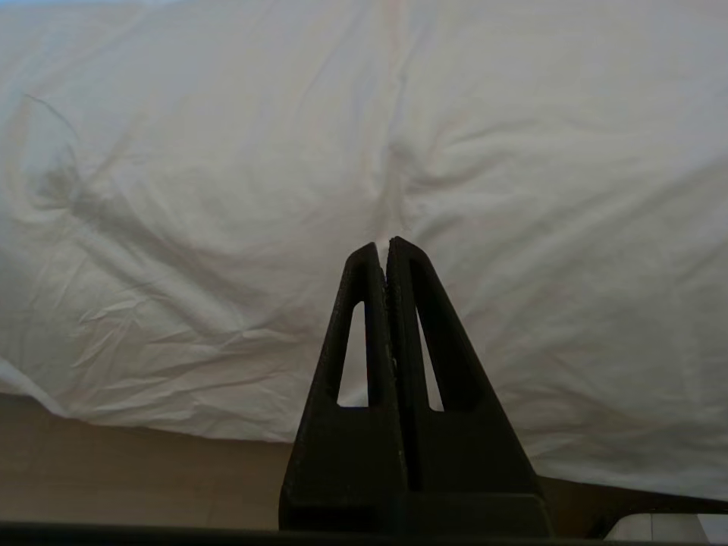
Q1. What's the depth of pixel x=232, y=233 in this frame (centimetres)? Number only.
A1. 42.3

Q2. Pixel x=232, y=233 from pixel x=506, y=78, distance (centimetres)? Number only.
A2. 26.0

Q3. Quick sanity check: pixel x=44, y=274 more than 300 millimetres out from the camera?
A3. Yes.

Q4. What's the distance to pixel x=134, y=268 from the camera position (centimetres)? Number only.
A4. 46.3

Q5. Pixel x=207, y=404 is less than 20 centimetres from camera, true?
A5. No.

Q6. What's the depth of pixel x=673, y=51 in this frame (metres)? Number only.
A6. 0.419

